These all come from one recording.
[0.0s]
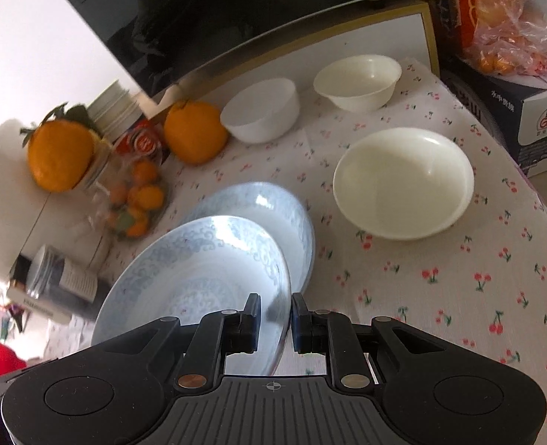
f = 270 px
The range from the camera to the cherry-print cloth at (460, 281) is 16.6 cm.
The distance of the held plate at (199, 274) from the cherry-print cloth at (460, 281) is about 19.0 cm.
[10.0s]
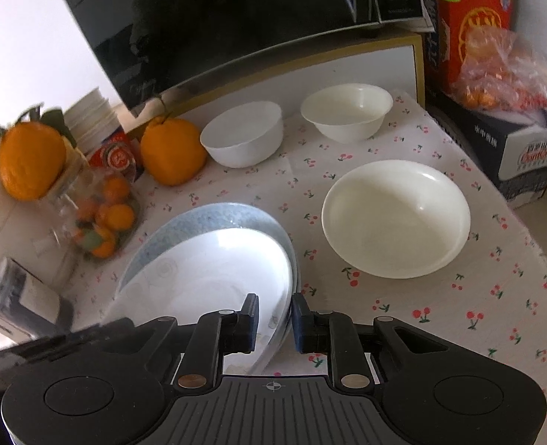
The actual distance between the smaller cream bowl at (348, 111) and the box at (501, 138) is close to 30.1 cm.
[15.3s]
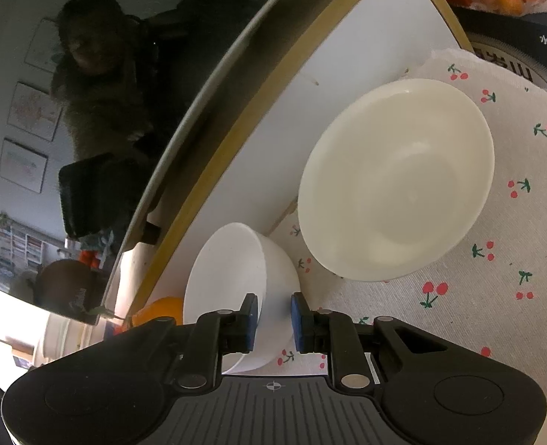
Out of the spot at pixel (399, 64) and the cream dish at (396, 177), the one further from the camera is the spot at pixel (399, 64).
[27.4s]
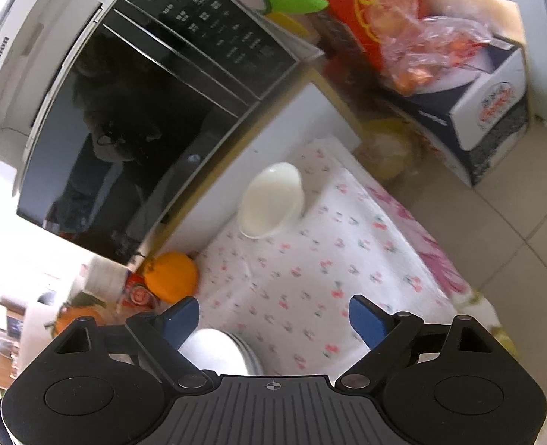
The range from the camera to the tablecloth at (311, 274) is 32.1 cm.
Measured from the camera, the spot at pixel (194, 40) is 26.1 cm away.
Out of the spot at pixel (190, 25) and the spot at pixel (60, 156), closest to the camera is the spot at pixel (190, 25).
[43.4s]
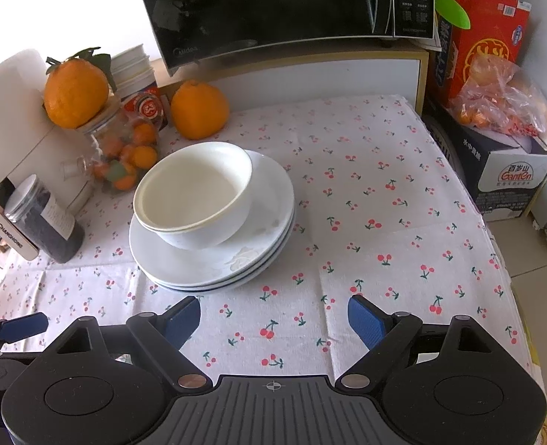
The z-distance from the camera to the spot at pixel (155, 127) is 41.8 cm.
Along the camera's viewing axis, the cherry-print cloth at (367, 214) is 27.8 cm out.
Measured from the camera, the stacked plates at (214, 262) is 24.5 cm away.
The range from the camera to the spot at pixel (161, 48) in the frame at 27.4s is 25.5 cm.
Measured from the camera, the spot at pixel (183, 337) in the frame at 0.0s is 8.4 cm away.
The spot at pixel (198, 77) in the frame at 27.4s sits 29.4 cm from the camera.
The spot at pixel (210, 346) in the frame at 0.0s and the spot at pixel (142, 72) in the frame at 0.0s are 37.9 cm apart.
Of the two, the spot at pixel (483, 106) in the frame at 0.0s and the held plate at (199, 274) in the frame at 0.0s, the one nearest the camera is the held plate at (199, 274) in the frame at 0.0s.
